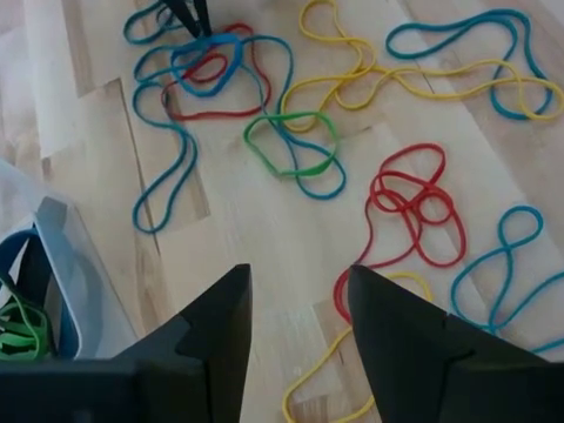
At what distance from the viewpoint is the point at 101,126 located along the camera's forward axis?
0.308 metres

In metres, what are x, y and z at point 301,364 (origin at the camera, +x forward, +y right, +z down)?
(0.217, 0.011, 0.088)

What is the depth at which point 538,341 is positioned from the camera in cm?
19.4

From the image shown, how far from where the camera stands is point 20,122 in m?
0.334

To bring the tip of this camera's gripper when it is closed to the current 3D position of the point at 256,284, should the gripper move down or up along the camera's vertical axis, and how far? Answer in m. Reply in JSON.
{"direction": "down", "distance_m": 0.026}

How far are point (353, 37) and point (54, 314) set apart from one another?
0.941 feet

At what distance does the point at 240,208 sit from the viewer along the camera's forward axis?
25.6 cm

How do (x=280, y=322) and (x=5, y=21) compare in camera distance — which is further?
(x=5, y=21)

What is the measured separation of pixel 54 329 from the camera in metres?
0.250

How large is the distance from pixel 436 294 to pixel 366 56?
0.165 m

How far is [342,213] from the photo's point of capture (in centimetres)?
23.8

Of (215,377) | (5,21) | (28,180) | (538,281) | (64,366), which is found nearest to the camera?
(64,366)

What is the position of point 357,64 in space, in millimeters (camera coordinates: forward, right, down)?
(266, 52, -102)

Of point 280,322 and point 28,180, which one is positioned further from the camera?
point 28,180

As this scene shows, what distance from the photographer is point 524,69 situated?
0.238m

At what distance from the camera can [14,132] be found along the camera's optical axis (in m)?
0.332

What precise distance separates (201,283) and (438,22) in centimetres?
23.7

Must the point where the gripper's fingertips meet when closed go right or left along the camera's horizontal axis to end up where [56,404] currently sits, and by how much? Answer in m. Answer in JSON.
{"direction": "left", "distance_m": 0.027}

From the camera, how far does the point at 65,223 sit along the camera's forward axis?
27.6cm

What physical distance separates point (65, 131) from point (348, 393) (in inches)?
11.76

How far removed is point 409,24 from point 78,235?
0.283m

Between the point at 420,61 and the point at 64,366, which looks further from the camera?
the point at 420,61

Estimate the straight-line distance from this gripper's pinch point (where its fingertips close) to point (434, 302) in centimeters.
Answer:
13.0

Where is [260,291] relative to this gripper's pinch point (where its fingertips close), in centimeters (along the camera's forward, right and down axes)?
(12.6, -1.9, 3.0)

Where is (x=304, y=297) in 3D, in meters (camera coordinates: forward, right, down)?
(0.228, 0.013, 0.052)

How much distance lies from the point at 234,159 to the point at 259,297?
9.8 centimetres

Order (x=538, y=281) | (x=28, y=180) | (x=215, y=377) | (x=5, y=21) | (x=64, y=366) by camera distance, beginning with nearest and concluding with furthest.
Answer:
(x=64, y=366) < (x=215, y=377) < (x=538, y=281) < (x=28, y=180) < (x=5, y=21)
